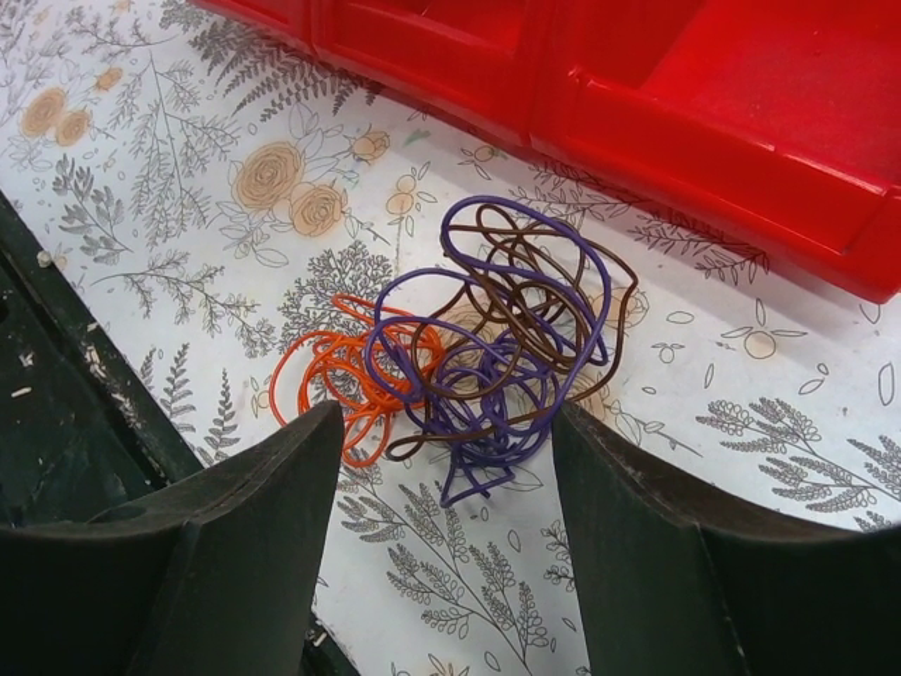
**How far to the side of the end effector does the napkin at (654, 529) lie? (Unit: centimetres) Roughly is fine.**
Not in the image.

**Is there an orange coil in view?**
Yes.

